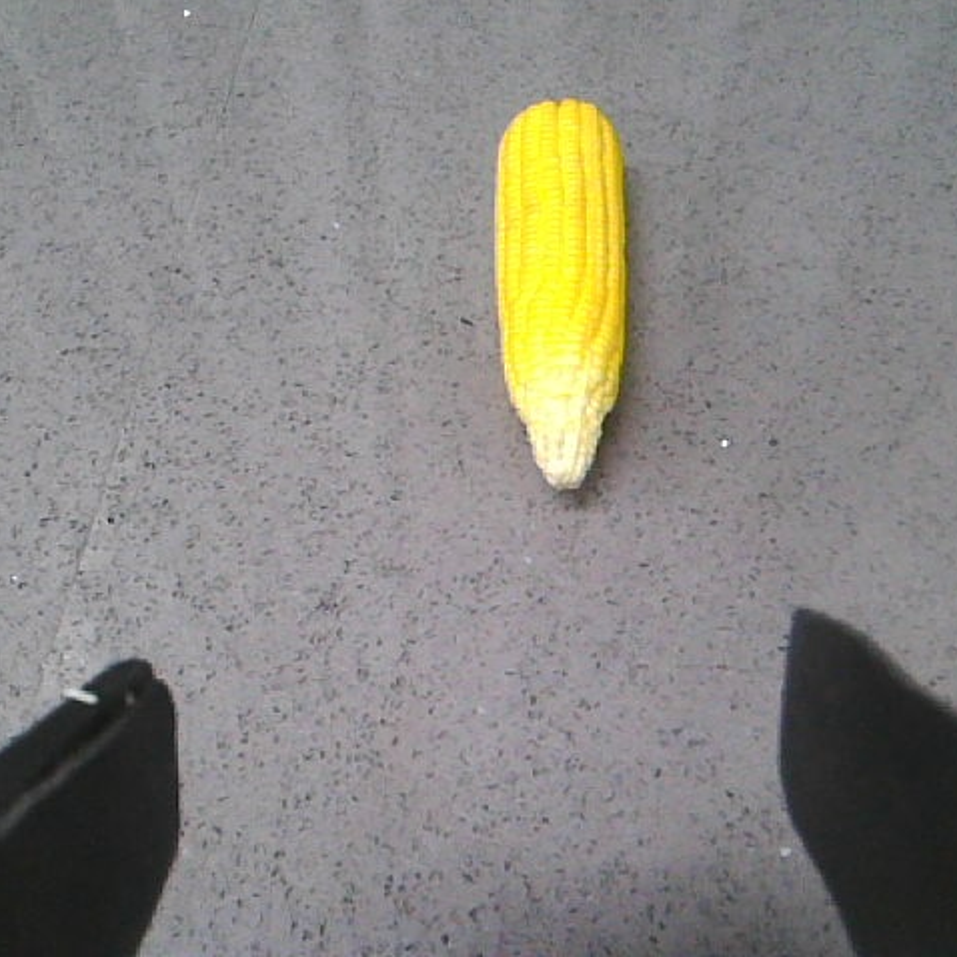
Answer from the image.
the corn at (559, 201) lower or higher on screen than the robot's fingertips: Higher.
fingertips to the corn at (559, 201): 282 millimetres.
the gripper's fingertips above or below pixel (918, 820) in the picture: Above.
